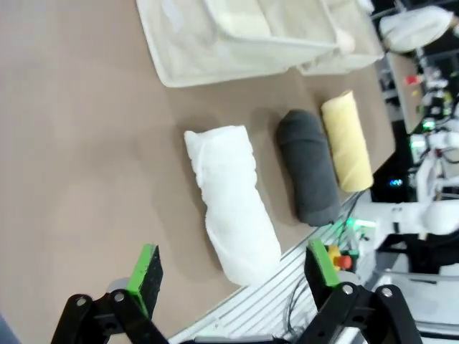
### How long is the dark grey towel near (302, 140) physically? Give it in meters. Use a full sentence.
The actual length of the dark grey towel near (302, 140) is close to 0.207 m.

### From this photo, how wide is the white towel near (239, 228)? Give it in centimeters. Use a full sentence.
From the image, the width of the white towel near (239, 228) is estimated at 7.0 cm.

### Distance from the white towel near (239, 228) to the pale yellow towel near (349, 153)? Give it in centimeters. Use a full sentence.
The segment joining the pale yellow towel near (349, 153) and the white towel near (239, 228) has a length of 34.1 cm.

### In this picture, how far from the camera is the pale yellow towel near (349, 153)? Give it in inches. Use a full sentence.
Seen from the camera, the pale yellow towel near (349, 153) lies at a depth of 20.3 in.

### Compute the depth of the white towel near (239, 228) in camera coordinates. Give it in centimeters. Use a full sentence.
Looking through the camera, the white towel near (239, 228) is about 30.9 cm away.

